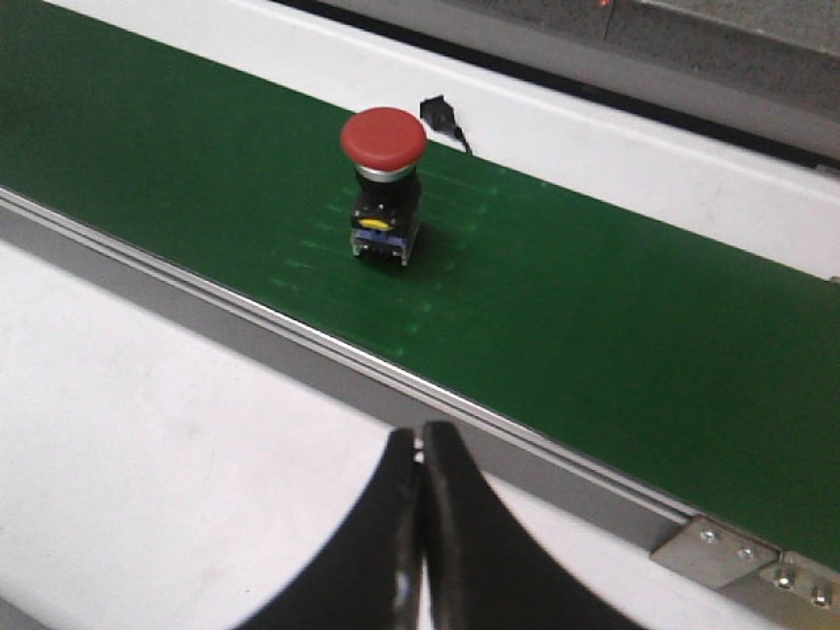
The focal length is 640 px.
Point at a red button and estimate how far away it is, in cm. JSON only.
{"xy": [383, 138], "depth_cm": 27.2}
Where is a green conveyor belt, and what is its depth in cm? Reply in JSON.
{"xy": [675, 355], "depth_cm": 30.6}
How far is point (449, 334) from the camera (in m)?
0.310
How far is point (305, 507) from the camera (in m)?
0.330
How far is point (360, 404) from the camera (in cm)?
35.6
